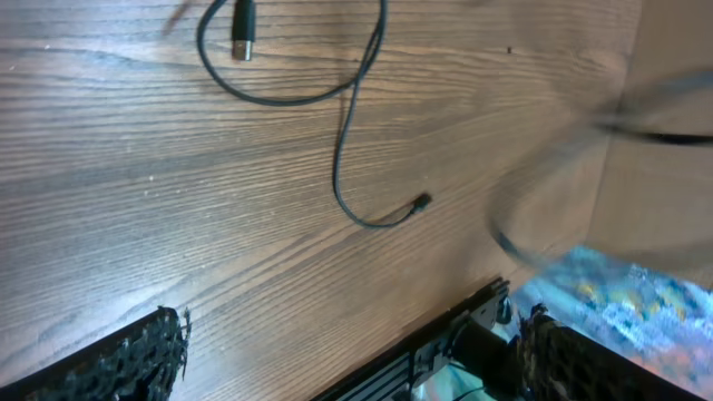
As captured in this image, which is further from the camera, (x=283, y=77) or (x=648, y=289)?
(x=648, y=289)

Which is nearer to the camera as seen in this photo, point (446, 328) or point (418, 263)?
point (418, 263)

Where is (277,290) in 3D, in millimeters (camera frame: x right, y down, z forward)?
(-73, 82, 334)

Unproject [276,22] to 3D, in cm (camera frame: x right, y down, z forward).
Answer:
(-5.9, -13.1, 26.5)

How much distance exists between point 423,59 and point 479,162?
179mm

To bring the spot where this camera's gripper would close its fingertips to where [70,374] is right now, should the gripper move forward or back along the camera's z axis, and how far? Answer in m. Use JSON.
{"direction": "back", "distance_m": 0.034}

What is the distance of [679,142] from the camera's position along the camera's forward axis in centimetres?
71.3

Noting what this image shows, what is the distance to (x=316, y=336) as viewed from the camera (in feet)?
1.262

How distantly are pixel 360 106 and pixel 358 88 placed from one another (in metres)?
0.016

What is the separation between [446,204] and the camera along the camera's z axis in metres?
0.467

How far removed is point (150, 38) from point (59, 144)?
0.267ft

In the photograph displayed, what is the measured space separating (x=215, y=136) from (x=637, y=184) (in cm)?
88.5

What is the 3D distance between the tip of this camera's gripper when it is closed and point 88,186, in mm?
210

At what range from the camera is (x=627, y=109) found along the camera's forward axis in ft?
2.502

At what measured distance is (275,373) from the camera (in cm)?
36.2

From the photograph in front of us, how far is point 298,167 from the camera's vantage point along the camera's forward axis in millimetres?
312

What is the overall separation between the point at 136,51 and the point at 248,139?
90 mm

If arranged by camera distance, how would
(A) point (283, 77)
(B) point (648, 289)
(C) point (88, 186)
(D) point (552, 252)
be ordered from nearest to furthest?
(C) point (88, 186) → (A) point (283, 77) → (D) point (552, 252) → (B) point (648, 289)

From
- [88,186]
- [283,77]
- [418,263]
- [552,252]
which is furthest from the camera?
[552,252]

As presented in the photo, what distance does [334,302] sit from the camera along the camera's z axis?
387 mm

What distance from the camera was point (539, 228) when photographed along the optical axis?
68.3 centimetres

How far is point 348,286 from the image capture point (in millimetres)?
393

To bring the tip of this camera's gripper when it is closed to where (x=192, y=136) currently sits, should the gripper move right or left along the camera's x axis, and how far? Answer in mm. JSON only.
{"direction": "left", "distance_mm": 114}

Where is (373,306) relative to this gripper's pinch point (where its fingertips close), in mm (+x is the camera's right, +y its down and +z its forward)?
(20, 92, 336)

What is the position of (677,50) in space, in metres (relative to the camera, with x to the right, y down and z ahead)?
(0.608, -0.286, 0.681)

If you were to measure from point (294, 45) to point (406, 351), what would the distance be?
0.389m

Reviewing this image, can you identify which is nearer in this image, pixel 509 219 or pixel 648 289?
pixel 509 219
